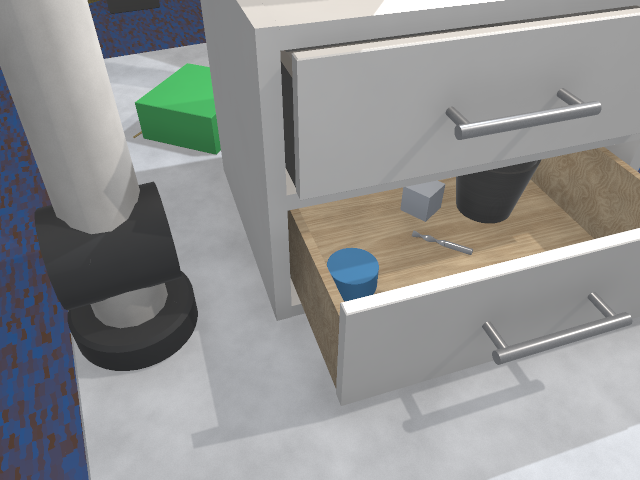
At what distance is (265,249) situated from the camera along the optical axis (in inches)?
19.55

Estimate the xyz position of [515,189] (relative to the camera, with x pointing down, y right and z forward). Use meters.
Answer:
(-0.053, 0.207, 0.569)

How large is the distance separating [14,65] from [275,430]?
1.073ft

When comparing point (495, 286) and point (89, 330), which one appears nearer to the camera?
point (495, 286)

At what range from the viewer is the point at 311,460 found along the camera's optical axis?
0.422 m

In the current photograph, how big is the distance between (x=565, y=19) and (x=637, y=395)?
0.320 metres

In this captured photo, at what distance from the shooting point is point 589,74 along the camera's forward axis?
43.5 cm

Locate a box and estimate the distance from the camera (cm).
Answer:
[182, 111], 71.8 cm

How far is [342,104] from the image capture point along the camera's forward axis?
378 millimetres

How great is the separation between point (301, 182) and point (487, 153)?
0.540 feet

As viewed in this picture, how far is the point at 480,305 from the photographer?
40.7 cm

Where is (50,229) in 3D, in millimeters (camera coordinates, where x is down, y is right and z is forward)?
(-8, -203, 405)

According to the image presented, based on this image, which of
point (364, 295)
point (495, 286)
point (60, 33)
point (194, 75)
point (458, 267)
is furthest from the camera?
point (194, 75)

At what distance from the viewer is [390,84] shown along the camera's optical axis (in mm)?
381

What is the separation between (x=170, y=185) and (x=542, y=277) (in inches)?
18.47

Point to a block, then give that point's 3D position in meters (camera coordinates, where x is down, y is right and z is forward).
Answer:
[422, 199], at (-0.045, 0.114, 0.596)

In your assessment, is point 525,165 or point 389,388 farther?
point 525,165

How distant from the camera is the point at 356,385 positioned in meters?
0.424

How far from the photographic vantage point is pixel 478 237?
0.591 metres
